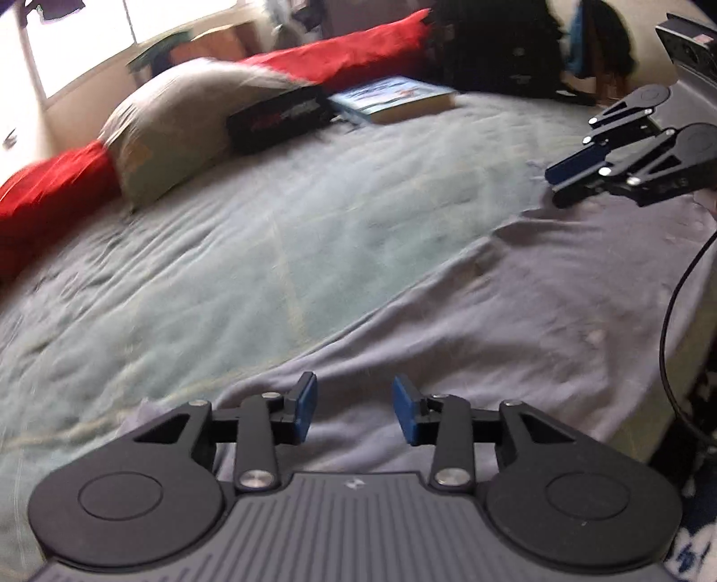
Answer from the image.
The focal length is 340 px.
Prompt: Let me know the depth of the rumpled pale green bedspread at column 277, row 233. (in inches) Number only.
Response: 13.0

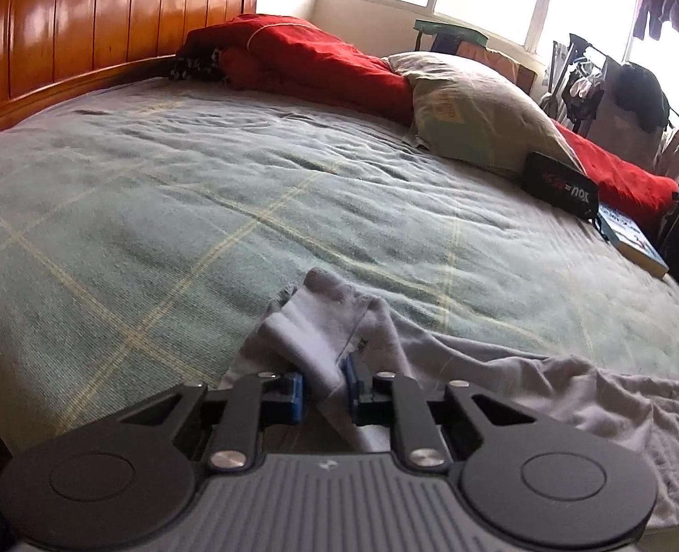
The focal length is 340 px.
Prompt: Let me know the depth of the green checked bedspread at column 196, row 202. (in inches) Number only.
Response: 10.3

